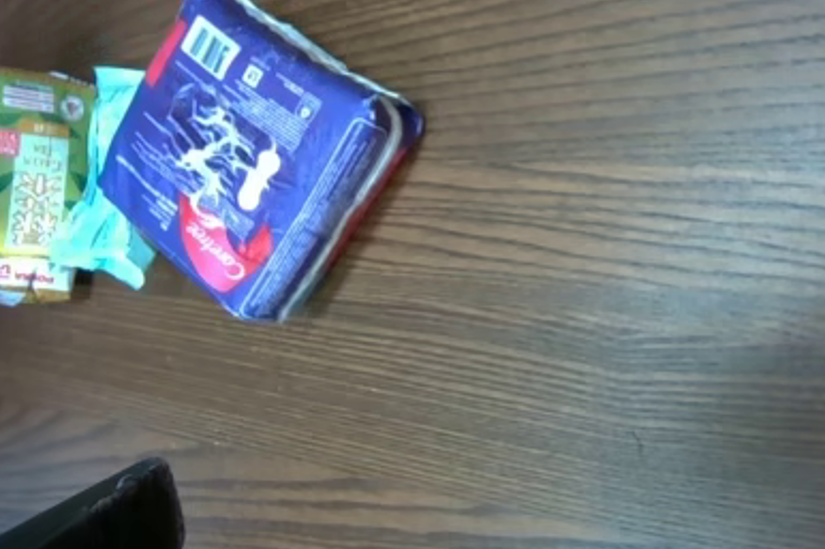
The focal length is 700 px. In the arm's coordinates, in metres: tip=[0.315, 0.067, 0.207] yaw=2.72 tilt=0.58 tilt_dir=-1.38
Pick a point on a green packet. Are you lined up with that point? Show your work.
Green packet: pixel (16, 174)
Going straight down, the gripper lands at: (691, 344)
Gap right in the image ≈ -0.376 m
Gap up in the image ≈ 0.085 m
Image right, in the arm's axes = (cos(yaw), sin(yaw)) = (cos(2.72), sin(2.72)) = (-0.912, 0.409)
Image up, in the arm's axes = (-sin(yaw), cos(yaw)) = (-0.409, -0.912)
Move = gap right × image right + gap up × image up = -0.376 × (-0.912, 0.409) + 0.085 × (-0.409, -0.912) = (0.308, -0.231) m
Target = tip + move = (0.315, 0.067) + (0.308, -0.231) = (0.623, -0.164) m
Distance to move = √(0.308² + (-0.231)²) = 0.385 m
Lined up (within 0.02 m)? 0.385 ≥ 0.02, so no
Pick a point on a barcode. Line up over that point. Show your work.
Barcode: pixel (206, 45)
Going straight down, the gripper lands at: (691, 344)
Gap right in the image ≈ -0.218 m
Gap up in the image ≈ 0.137 m
Image right, in the arm's axes = (cos(yaw), sin(yaw)) = (cos(2.72), sin(2.72)) = (-0.912, 0.409)
Image up, in the arm's axes = (-sin(yaw), cos(yaw)) = (-0.409, -0.912)
Move = gap right × image right + gap up × image up = -0.218 × (-0.912, 0.409) + 0.137 × (-0.409, -0.912) = (0.143, -0.214) m
Target = tip + move = (0.315, 0.067) + (0.143, -0.214) = (0.458, -0.147) m
Distance to move = √(0.143² + (-0.214)²) = 0.257 m
Already lined up (within 0.02 m)? 0.257 ≥ 0.02, so no
